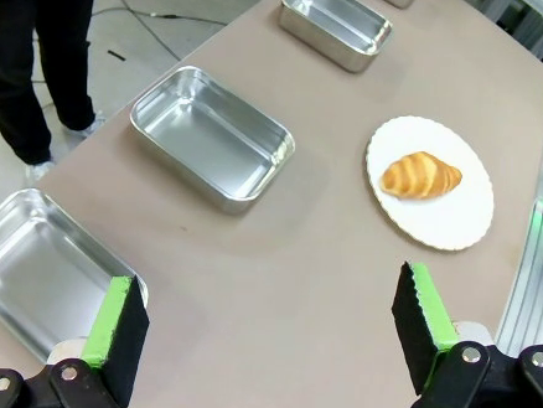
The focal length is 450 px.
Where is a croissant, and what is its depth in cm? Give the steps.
Position in the image: (418, 175)
Endpoints: (421, 151), (421, 199)
Size in the image = 199 − 151 = 48 px
Physical size ≈ 6.6 cm
Distance = focal length × physical size / size in the image = 450 × 6.6 / 48 = 61.9 cm
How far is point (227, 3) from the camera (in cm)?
210.4
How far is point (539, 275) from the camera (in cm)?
75.4
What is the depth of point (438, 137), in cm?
66.8
